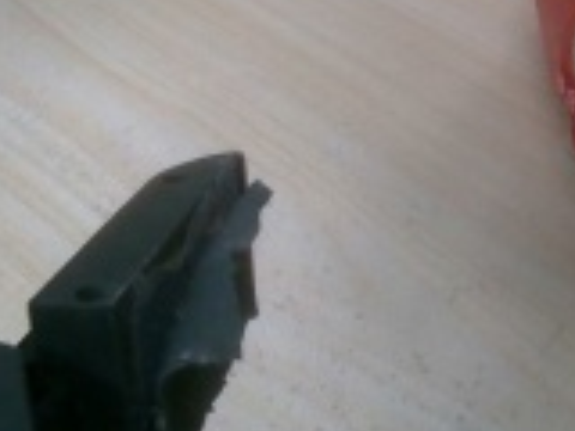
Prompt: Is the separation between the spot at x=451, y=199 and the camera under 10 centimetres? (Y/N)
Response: N.

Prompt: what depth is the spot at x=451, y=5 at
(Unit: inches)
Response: Close to 8.1 inches.

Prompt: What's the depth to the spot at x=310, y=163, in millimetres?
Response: I'd estimate 178 millimetres.

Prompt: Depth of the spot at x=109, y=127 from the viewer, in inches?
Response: Its depth is about 7.4 inches.

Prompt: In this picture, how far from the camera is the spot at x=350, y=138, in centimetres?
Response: Maybe 18.2 centimetres.

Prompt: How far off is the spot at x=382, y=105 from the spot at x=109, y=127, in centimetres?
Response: It's about 6.3 centimetres.

